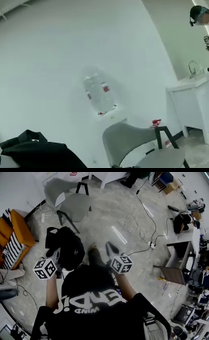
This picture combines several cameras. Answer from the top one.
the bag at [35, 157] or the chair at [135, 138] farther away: The chair
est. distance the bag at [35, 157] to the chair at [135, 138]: 87 cm
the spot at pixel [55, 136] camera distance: 134 cm
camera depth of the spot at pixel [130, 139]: 93 cm
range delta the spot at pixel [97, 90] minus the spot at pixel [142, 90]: -26 cm
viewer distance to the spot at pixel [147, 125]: 144 cm
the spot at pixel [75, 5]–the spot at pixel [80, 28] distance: 40 cm
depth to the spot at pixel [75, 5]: 163 cm
